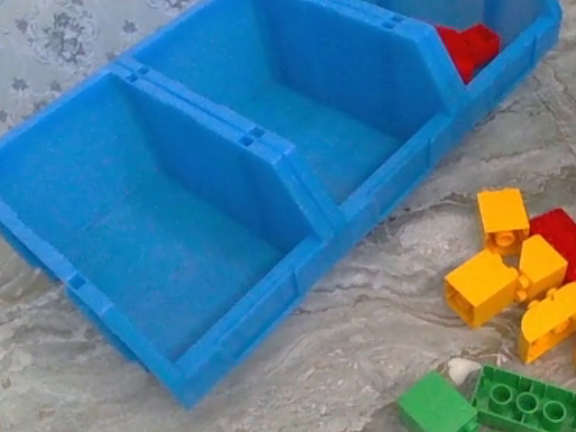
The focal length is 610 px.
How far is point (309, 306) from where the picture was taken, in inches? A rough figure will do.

roughly 18 inches

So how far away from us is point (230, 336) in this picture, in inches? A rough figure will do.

roughly 16 inches

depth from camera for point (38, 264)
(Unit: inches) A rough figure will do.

roughly 20 inches

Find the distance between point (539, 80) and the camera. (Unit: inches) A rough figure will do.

roughly 22 inches

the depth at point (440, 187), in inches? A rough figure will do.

roughly 20 inches

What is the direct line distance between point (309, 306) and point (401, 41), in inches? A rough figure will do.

roughly 8 inches

